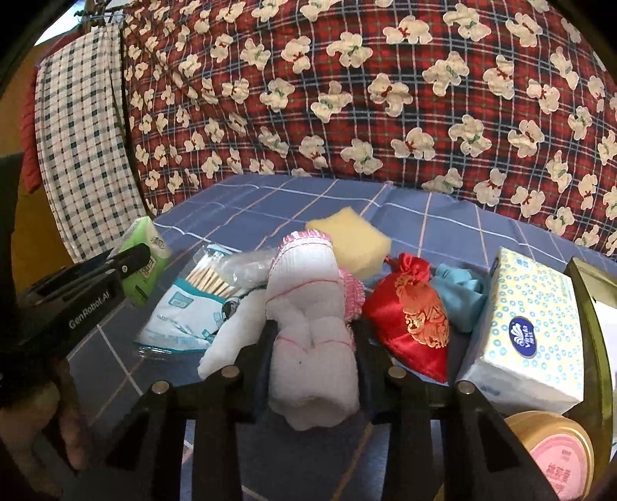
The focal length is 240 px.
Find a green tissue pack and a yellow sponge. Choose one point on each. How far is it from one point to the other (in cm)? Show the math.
Green tissue pack: at (138, 286), depth ≈ 15.4 cm
Yellow sponge: at (361, 247), depth ≈ 19.3 cm
Gap across the image ≈ 18.4 cm
Depth gap = 19.3 - 15.4 = 3.9 cm
Total distance = √(gap across the image² + depth gap²) = √(18.4² + 3.9²) = 18.8 cm
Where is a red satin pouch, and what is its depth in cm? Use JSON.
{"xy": [403, 308], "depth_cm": 13.9}
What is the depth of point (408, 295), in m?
0.149
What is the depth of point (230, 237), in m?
0.298
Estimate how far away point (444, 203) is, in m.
0.340
